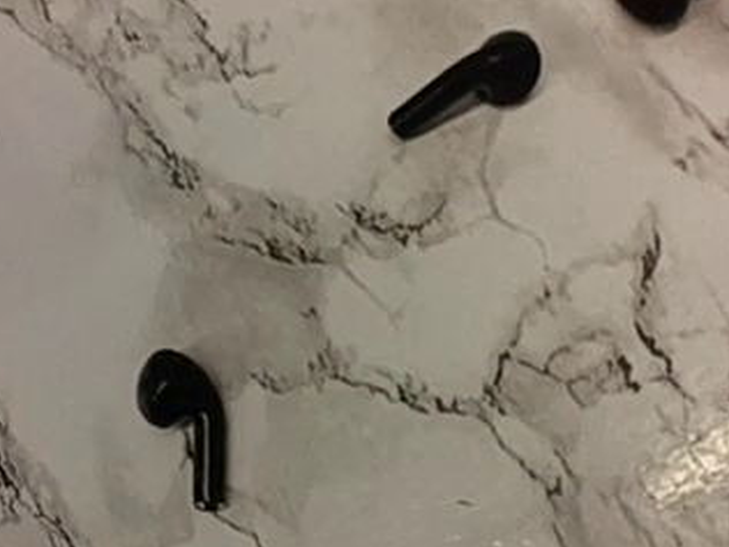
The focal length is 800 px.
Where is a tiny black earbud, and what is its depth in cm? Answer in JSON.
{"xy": [176, 388], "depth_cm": 15.3}
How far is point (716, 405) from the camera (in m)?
0.13
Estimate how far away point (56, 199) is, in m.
0.18
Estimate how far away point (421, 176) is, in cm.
15.3
